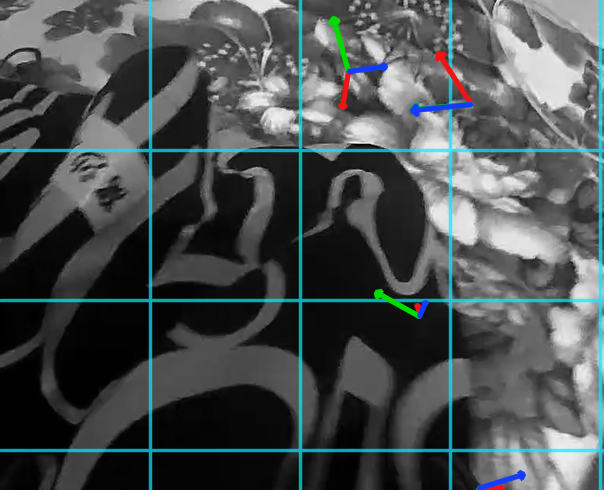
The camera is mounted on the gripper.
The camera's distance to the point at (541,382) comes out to 20.7cm.
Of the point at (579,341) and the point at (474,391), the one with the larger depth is the point at (579,341).
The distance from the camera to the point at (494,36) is 38.8cm.
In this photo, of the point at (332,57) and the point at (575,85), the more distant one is the point at (575,85).
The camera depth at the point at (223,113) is 29.4cm.
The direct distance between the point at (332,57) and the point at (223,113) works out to 10.7cm.
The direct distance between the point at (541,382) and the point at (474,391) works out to 4.8cm.
